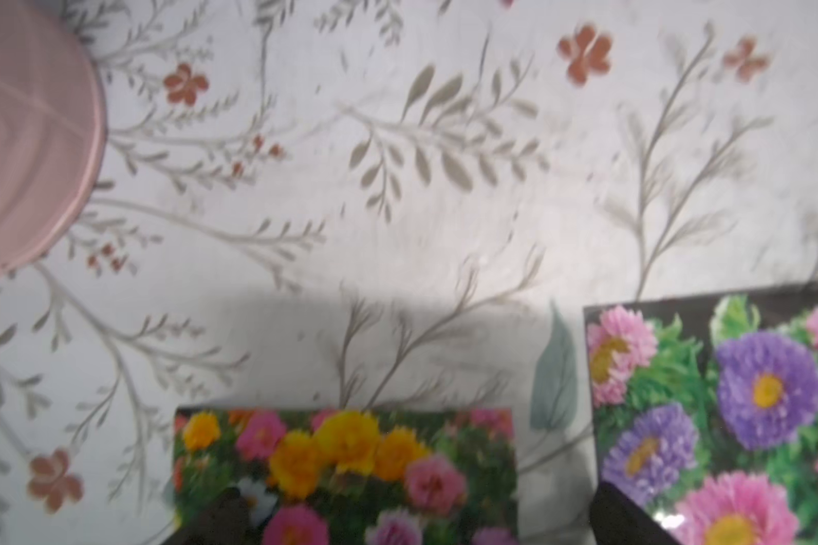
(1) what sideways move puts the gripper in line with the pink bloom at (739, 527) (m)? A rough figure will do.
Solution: It's 0.09 metres to the right.
